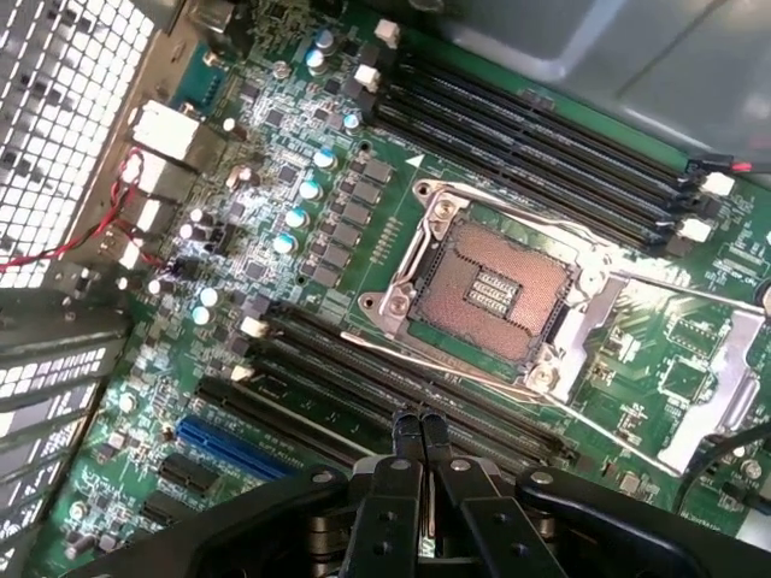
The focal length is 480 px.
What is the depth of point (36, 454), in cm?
20.0
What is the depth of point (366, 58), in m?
0.209
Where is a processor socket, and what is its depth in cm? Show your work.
Location: (488, 289)
Endpoints: (427, 262), (552, 319)
Size in pixels = √((552 - 427)² + (319 - 262)²) = 137 px
Real size ≈ 6.0 cm
Distance from the camera = focal length × real size / size in pixels = 480 × 6.0 / 137 = 21.0 cm
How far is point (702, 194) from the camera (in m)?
0.190
